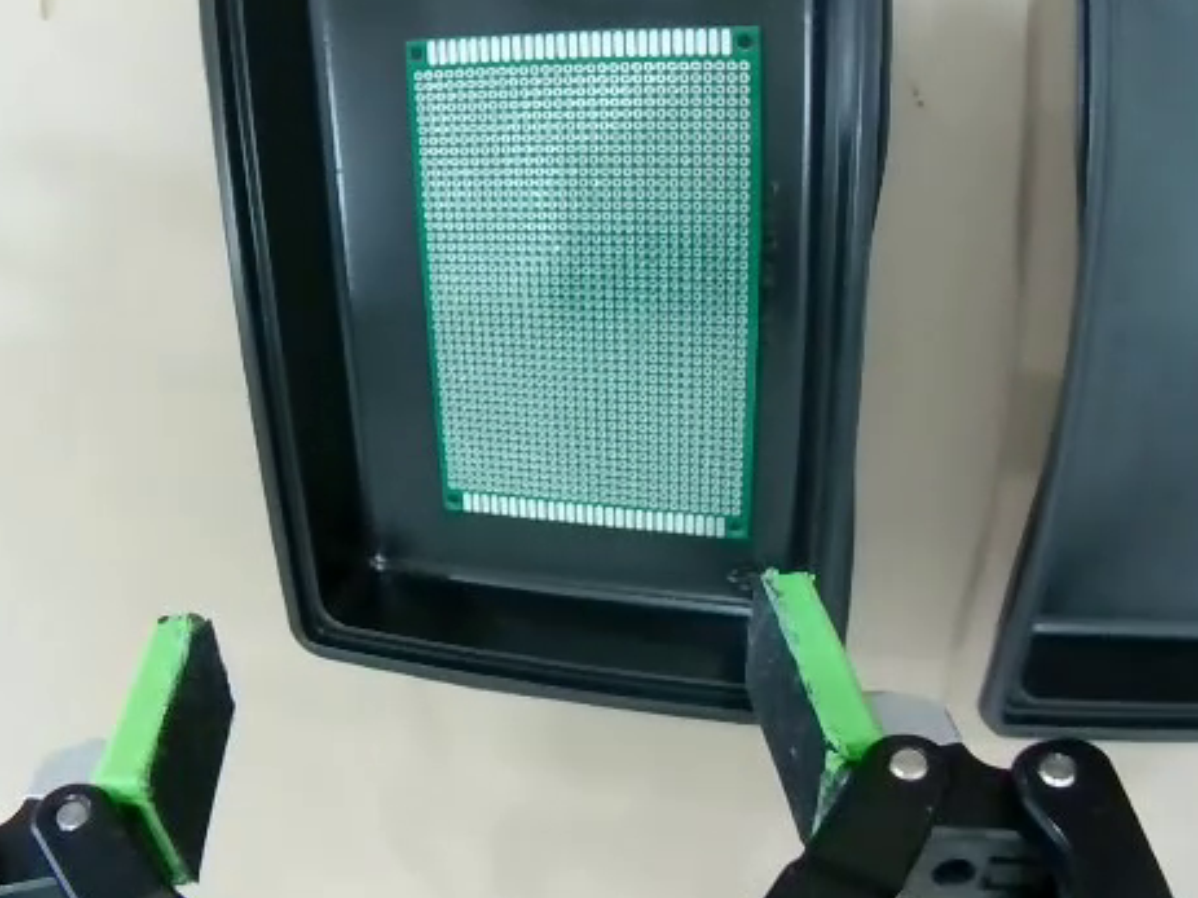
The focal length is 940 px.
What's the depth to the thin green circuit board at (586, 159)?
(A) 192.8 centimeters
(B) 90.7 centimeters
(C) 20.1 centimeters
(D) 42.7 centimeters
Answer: (C) 20.1 centimeters
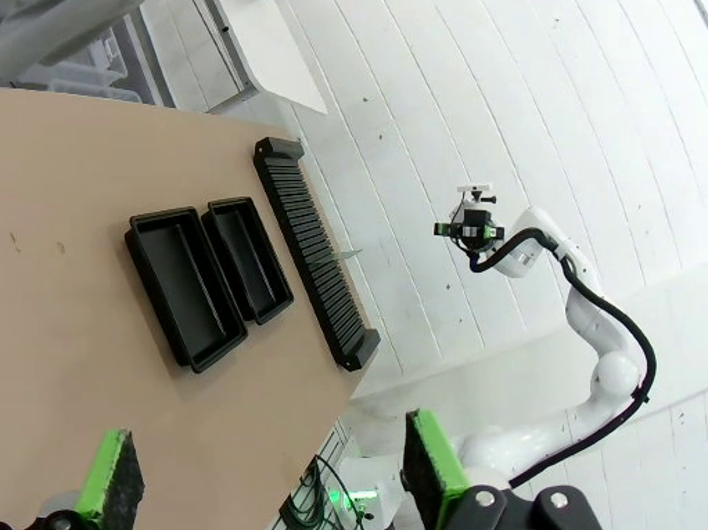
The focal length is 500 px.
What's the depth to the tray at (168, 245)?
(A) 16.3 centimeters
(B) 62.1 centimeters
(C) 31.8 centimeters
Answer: (B) 62.1 centimeters
